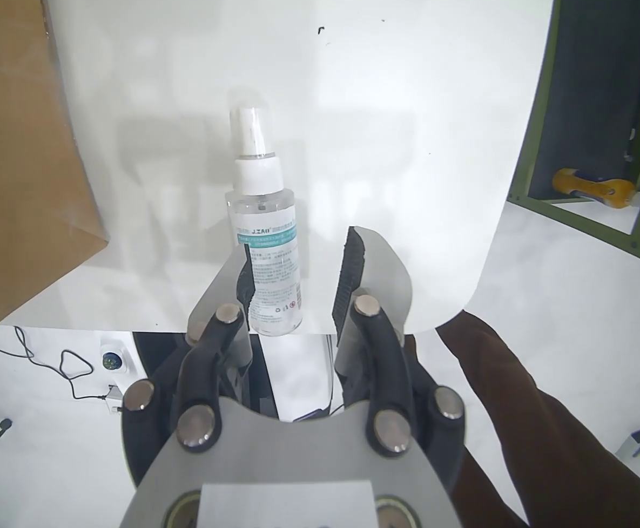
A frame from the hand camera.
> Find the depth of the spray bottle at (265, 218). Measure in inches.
5.6 inches
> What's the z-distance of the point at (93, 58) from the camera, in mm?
125 millimeters
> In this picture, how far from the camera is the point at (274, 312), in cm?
16.9 centimeters
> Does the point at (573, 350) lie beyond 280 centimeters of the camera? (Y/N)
N
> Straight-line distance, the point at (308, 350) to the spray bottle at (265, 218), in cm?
52.4 centimeters
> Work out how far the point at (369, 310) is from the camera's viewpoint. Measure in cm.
8.3 centimeters
